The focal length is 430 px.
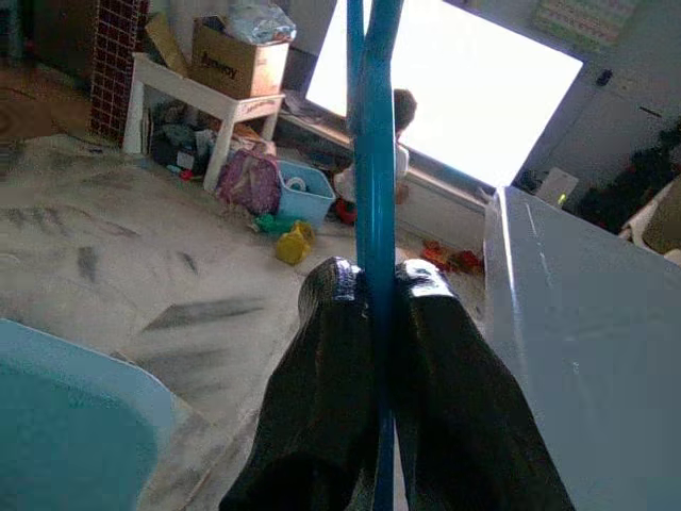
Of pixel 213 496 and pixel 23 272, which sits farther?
pixel 23 272

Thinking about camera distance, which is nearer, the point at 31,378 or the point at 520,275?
the point at 31,378

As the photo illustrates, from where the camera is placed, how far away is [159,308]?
45.53 inches

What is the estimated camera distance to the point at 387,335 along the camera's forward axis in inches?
3.19

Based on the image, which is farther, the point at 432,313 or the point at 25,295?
the point at 25,295

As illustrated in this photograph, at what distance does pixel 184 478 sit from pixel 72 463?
70.1 cm

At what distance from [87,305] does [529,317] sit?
1.11 meters

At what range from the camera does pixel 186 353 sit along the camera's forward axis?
1.07 metres

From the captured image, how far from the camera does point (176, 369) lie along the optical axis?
101.9cm

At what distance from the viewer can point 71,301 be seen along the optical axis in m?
1.07

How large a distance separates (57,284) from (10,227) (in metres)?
0.28

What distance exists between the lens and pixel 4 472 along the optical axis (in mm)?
251

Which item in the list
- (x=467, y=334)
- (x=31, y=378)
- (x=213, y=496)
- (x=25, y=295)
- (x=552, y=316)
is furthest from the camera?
(x=25, y=295)

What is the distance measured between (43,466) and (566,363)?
0.32 m

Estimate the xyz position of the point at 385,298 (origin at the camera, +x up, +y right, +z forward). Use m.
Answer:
(-0.009, 0.008, 0.082)

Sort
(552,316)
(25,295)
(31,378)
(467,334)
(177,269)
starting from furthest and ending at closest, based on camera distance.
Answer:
(177,269) → (25,295) → (552,316) → (31,378) → (467,334)

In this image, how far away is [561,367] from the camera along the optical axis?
0.26 metres

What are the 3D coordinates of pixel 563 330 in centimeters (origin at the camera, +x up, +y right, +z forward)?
(-5.5, 15.6, 30.2)

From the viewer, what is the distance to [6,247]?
3.742 ft

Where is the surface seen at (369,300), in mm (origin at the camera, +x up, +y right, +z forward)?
(-9, 5, 80)

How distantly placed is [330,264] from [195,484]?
0.93 m

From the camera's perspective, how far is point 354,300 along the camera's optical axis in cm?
7.7

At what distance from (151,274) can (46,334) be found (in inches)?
42.57
